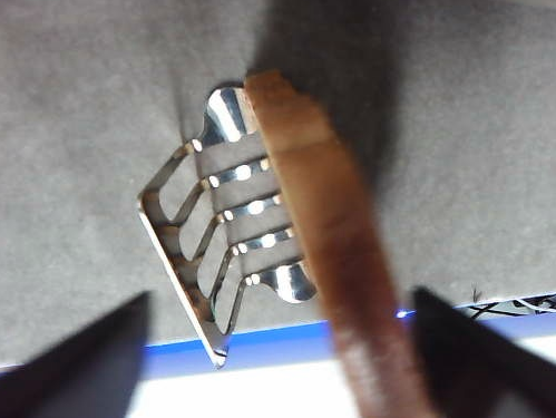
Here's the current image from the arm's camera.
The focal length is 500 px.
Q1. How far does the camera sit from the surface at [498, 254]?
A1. That's 26.8 cm.

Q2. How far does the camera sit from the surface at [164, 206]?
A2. That's 24.4 cm.

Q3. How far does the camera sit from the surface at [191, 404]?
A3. That's 29.2 cm.

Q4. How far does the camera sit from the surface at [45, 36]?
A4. That's 21.3 cm.

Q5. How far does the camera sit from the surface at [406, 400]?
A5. That's 9.6 cm.

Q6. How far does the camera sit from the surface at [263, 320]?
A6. That's 27.3 cm.

